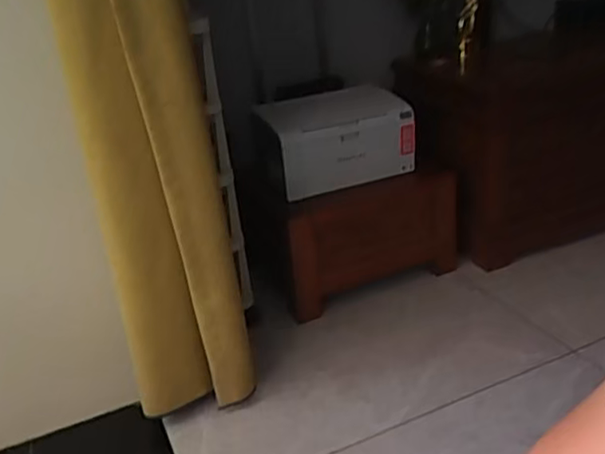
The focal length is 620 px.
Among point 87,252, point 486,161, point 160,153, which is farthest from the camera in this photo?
point 486,161

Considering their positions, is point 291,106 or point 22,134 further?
point 291,106

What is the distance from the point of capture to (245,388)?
3.983 ft

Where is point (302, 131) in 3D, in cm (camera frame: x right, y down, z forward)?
(-0.1, -21.4, 138.8)

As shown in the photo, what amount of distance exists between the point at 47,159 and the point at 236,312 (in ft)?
1.532

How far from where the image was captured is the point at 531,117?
5.558ft

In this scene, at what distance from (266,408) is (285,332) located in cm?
26.3

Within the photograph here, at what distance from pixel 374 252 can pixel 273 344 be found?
0.352m

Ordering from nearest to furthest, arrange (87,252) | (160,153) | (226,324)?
(160,153)
(226,324)
(87,252)

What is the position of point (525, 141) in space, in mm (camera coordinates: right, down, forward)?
(597, -230, 1659)

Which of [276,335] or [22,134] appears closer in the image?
[22,134]

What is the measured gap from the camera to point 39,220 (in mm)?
1301

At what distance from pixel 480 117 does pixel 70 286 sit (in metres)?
1.098

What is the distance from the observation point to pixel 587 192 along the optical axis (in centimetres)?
172.3

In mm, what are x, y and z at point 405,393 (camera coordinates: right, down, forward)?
(198, 319, 1190)

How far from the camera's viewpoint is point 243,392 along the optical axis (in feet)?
3.997

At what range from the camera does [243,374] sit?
120.3 centimetres

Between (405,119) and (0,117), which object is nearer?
(0,117)

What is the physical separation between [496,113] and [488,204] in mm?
241

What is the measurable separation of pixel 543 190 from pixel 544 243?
0.142 metres

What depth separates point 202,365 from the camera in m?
1.232

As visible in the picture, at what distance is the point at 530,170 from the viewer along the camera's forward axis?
1666 millimetres

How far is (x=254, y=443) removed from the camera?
1.122 metres
